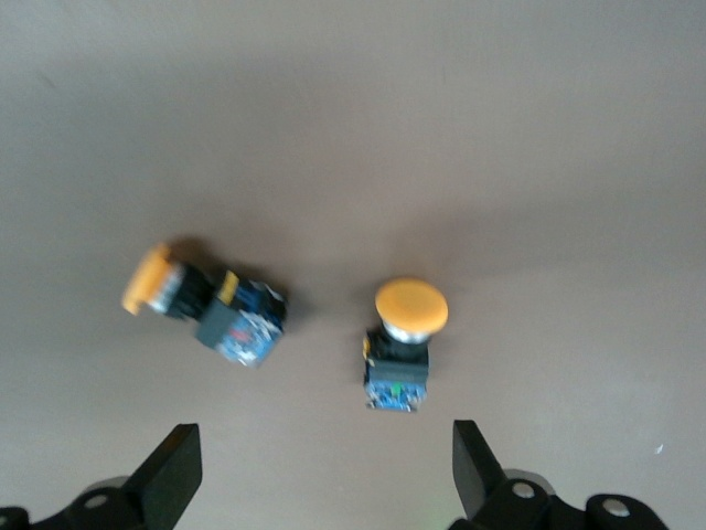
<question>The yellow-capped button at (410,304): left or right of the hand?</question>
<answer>right</answer>
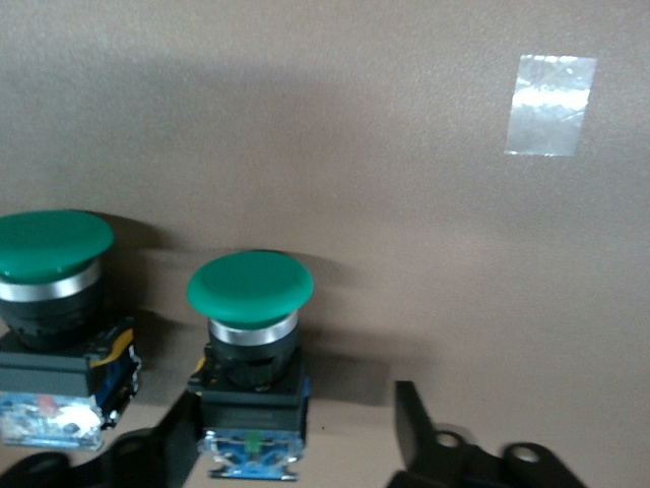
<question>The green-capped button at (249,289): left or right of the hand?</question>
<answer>left</answer>
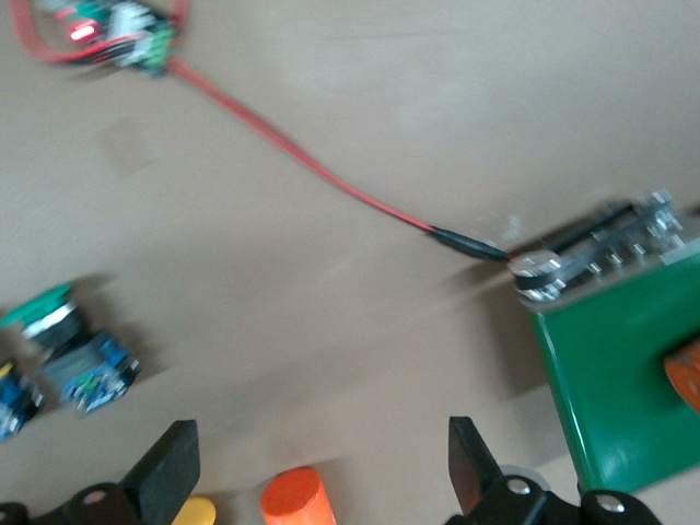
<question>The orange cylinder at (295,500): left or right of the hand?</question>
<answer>left</answer>
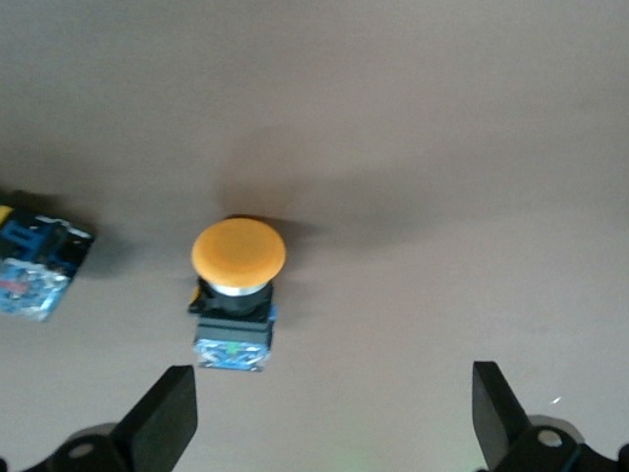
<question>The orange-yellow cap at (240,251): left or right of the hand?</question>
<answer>left</answer>
